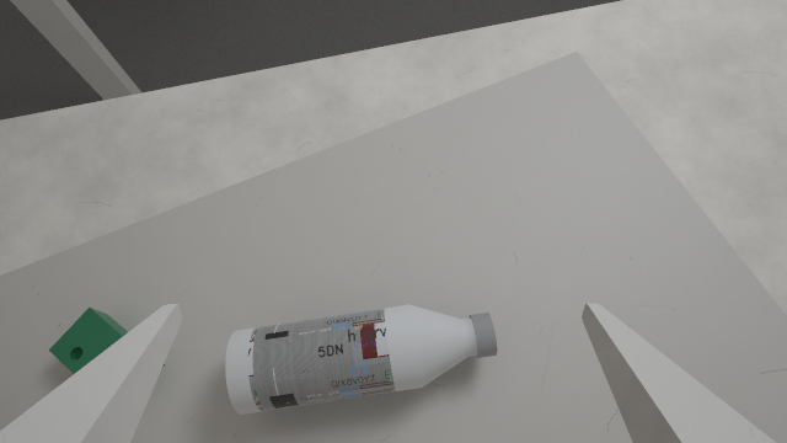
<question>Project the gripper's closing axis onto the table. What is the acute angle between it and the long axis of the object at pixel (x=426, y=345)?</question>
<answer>7 deg.</answer>
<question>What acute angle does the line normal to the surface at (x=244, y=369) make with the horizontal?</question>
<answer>81 deg.</answer>
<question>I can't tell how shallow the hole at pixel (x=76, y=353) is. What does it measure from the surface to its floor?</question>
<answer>0.7 cm.</answer>
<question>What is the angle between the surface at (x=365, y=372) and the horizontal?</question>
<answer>36 deg.</answer>
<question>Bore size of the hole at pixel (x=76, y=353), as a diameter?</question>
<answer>1.0 cm.</answer>
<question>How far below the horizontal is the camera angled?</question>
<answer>65 deg.</answer>
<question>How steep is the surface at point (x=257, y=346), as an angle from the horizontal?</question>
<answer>20 deg.</answer>
